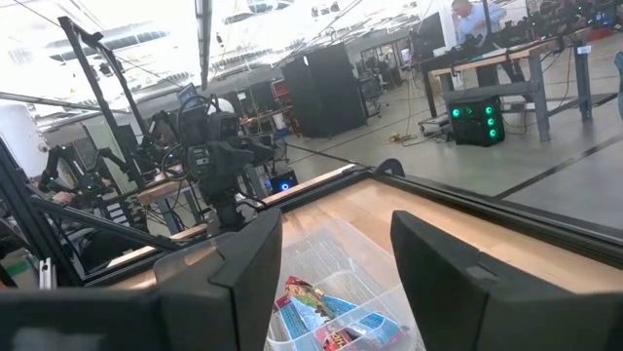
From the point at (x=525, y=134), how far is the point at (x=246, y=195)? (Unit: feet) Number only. 11.8
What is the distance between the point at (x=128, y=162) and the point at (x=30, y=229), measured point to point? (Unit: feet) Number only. 5.6
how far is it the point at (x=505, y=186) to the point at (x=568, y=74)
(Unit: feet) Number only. 7.5
